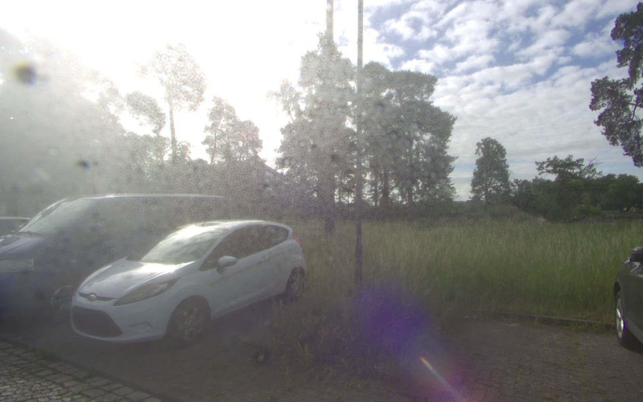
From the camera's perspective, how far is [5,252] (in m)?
5.32

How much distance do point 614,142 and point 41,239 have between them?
4661cm

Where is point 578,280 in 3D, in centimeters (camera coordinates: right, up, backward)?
(431, -128, -639)

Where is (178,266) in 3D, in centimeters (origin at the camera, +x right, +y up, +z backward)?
(-181, -80, -479)

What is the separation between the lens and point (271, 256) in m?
6.15

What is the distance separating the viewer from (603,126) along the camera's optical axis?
39.2 metres

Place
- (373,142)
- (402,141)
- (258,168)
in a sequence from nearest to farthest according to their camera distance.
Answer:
(402,141) → (373,142) → (258,168)

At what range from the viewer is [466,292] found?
6740 mm

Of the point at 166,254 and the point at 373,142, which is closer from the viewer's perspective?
the point at 166,254

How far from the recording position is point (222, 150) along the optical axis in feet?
230

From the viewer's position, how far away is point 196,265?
4886mm

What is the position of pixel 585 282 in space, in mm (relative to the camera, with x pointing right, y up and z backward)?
(4307, -1280, -6216)

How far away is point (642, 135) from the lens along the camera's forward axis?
37.3 meters

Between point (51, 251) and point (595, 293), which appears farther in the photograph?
point (595, 293)

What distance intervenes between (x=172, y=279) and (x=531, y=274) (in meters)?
5.85

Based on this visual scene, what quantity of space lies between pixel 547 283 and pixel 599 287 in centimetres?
74

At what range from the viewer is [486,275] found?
276 inches

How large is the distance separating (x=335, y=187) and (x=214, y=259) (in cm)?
1335

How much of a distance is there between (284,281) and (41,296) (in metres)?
3.57

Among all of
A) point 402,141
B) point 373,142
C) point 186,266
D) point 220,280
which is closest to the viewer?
point 186,266

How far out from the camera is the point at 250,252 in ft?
20.1

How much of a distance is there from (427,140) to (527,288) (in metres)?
45.1

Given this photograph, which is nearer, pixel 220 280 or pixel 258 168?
pixel 220 280
